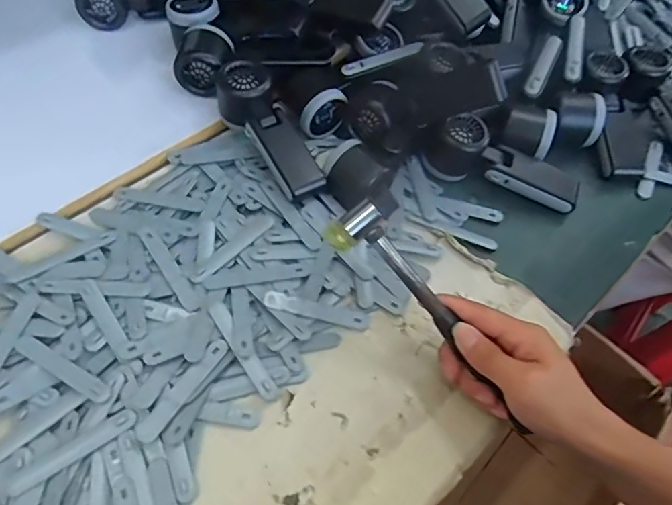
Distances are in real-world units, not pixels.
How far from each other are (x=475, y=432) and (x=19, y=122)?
1.867 ft

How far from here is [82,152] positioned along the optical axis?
0.563 metres

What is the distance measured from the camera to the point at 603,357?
3.052 feet

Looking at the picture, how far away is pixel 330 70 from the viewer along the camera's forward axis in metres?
0.562

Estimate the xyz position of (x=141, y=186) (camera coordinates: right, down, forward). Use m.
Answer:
(-0.197, -0.067, 0.515)

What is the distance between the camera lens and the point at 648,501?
374mm

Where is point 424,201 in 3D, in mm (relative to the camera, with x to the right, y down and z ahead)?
(93, -53, 533)

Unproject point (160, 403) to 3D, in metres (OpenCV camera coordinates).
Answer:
(-0.138, 0.119, 0.397)

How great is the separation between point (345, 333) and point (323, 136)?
0.759 ft

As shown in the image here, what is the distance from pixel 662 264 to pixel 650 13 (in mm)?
407

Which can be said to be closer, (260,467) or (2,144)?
(260,467)

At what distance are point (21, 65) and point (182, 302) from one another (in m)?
0.377

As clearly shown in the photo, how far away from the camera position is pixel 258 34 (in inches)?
21.95

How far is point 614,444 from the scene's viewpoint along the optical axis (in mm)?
363

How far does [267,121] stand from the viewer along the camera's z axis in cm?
51.3

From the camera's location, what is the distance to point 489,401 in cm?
40.3

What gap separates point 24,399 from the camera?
1.280 ft

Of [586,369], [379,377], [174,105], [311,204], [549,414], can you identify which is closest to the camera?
[549,414]

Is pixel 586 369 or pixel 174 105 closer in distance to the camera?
pixel 174 105

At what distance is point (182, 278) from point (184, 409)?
4.57 inches

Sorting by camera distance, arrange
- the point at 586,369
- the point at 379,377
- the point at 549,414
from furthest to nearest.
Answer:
the point at 586,369 → the point at 379,377 → the point at 549,414

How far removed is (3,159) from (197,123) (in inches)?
8.23

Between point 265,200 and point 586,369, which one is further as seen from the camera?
point 586,369
